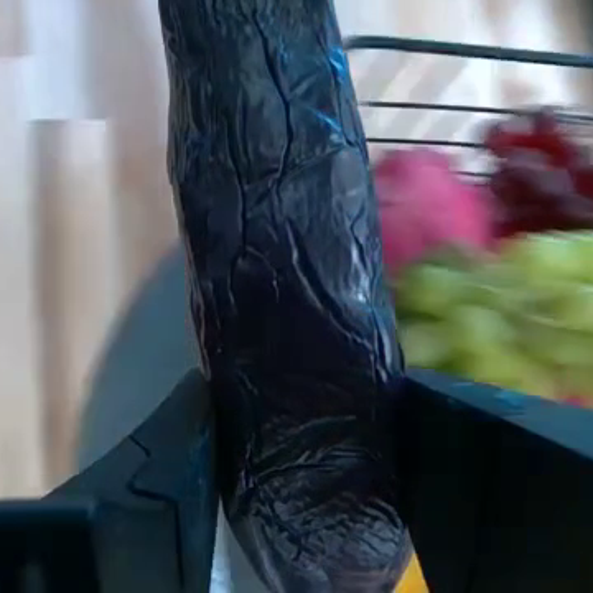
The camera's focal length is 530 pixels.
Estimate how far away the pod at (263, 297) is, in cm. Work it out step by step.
Actual size: about 2.8 cm
Edge pixels: (191, 309), (382, 279)
Apparent size = sqrt((382 - 191)^2 + (309 - 279)^2) = 193 px
Depth = focal length * actual size / apparent size = 530 * 2.8 / 193 = 7.7 cm
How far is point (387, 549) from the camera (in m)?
0.08
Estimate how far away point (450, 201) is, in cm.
24.6
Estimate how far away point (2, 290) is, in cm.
28.4
